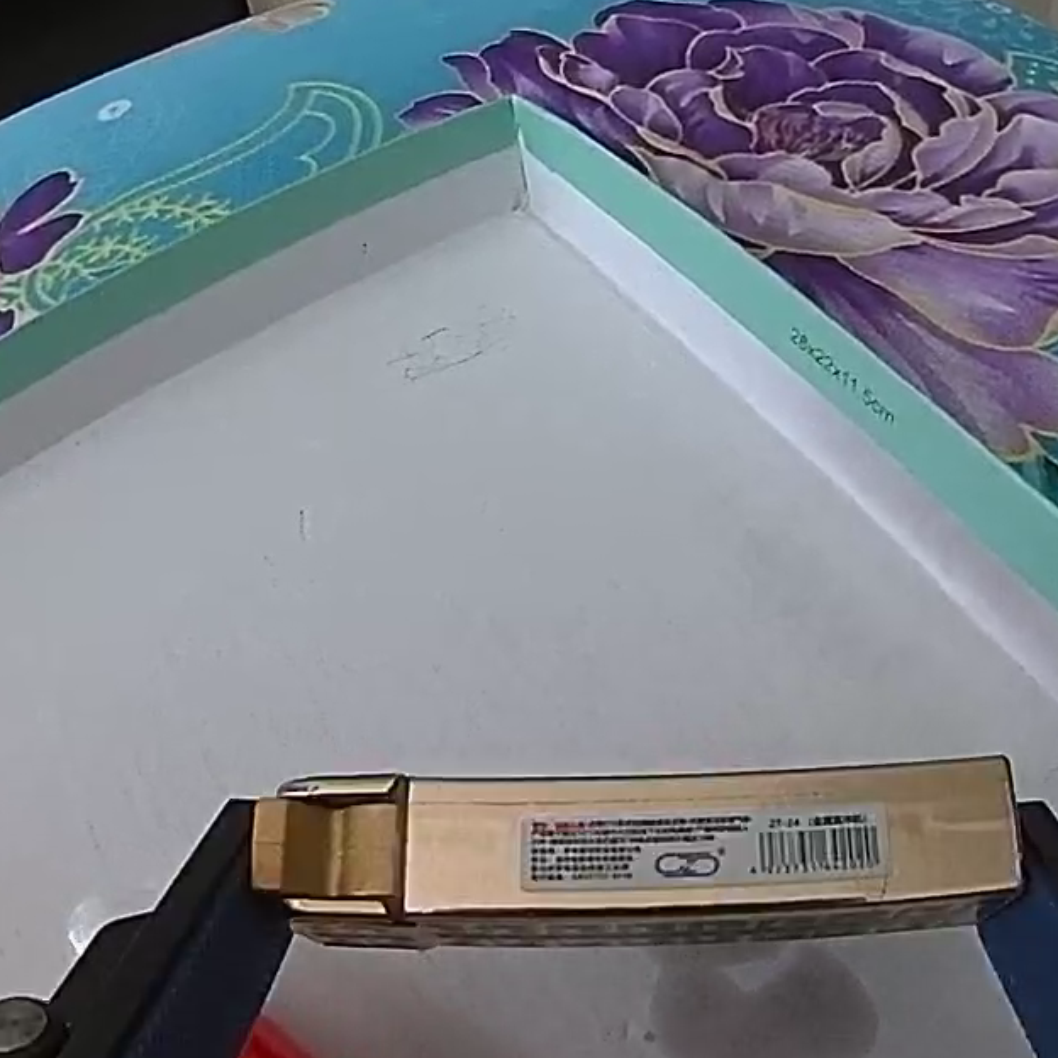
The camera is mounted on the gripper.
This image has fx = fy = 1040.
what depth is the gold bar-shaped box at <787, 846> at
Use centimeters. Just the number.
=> 10.0
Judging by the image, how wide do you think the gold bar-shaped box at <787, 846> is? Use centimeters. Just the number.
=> 1.7
